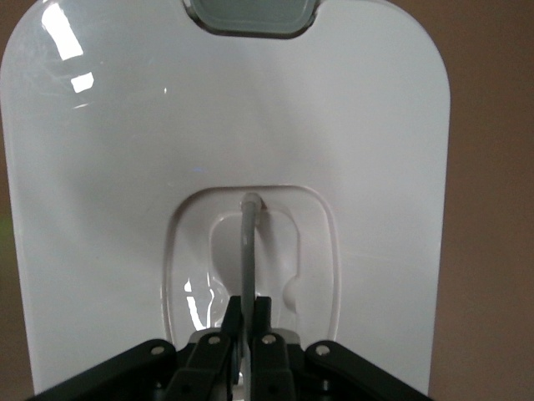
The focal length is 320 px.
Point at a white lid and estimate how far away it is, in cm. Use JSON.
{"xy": [126, 167], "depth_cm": 16.0}
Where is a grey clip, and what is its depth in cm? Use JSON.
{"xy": [251, 17], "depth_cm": 15.3}
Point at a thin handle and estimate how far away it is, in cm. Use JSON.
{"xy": [248, 242], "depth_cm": 16.2}
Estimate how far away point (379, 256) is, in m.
0.19
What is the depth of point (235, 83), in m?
0.16
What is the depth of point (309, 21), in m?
0.16
